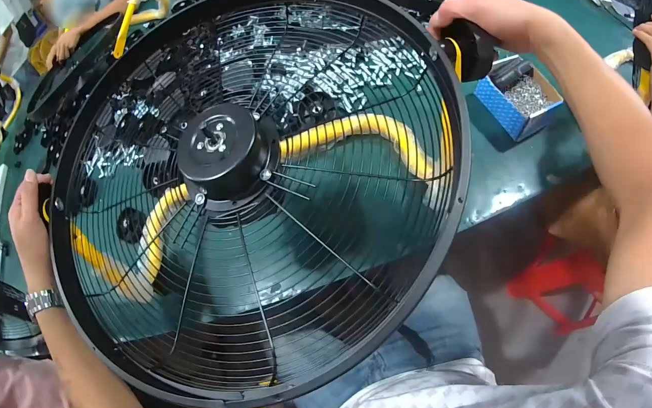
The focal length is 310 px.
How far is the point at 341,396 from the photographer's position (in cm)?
49.5

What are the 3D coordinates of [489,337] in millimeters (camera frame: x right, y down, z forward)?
(640, 565, 1055)

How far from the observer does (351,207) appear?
1.586 feet

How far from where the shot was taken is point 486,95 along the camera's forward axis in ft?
1.55

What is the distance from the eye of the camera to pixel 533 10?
0.606 ft

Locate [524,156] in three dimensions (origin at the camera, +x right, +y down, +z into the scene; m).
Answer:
(0.337, -0.079, 0.448)

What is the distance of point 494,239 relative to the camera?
1188 millimetres

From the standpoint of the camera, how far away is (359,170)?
49.4cm

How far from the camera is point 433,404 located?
299 mm

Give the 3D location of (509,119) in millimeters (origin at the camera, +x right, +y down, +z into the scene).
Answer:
(314, -146, 453)

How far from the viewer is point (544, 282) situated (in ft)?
3.34

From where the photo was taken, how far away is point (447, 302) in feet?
1.80
